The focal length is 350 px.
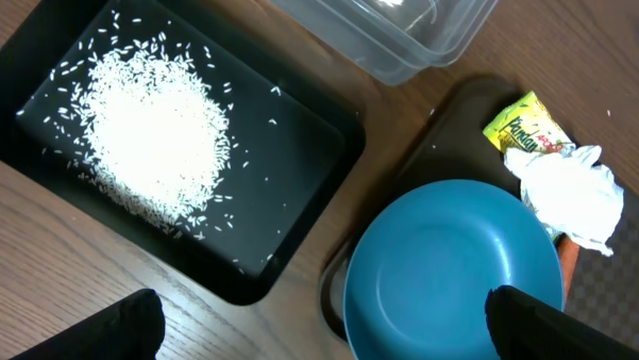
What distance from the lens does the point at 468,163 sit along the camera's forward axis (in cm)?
34.7

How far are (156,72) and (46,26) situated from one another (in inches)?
3.46

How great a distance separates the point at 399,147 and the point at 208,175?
183 mm

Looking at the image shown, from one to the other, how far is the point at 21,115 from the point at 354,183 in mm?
296

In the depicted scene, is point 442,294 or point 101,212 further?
point 442,294

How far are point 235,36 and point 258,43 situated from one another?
2.2cm

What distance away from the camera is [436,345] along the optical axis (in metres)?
0.33

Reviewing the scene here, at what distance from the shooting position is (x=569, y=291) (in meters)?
0.35

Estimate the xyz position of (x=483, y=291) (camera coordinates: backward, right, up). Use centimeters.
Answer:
(-33.9, 16.3, -11.1)

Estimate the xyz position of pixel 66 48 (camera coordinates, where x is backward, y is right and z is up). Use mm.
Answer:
(-299, -219, 114)

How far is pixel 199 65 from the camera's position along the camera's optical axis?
316 millimetres

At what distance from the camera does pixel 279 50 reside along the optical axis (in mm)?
330

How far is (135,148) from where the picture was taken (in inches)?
12.01

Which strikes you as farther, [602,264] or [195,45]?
[602,264]

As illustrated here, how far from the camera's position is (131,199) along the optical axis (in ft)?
0.99

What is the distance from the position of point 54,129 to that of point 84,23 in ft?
0.31

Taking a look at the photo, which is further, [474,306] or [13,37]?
[474,306]

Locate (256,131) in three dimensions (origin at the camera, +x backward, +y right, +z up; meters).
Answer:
(-0.320, -0.058, 0.045)

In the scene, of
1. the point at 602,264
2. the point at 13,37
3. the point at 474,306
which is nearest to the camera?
the point at 13,37

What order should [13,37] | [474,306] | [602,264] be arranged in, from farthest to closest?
[602,264]
[474,306]
[13,37]

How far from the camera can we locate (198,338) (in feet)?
1.02

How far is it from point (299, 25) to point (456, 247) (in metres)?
0.27

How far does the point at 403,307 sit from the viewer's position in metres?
0.33
